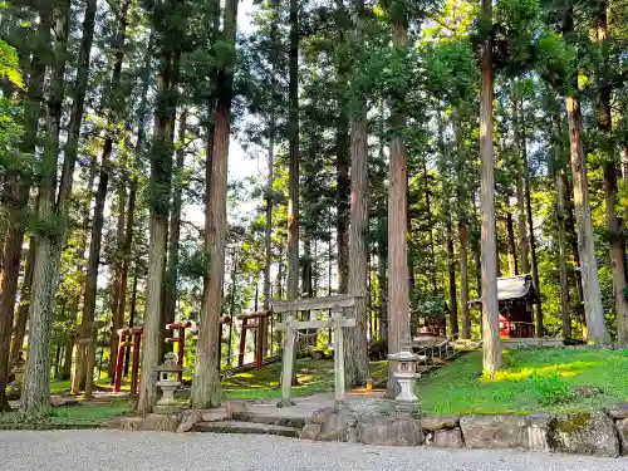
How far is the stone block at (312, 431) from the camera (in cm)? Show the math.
Opposite edges: (299, 431), (320, 431)
Physical size: about 31.8 cm
Apparent size = 320 - 299 = 21 px
Focal length: about 470 px
Distance = focal length * physical size / apparent size = 470 * 31.8 / 21 = 711.7 cm
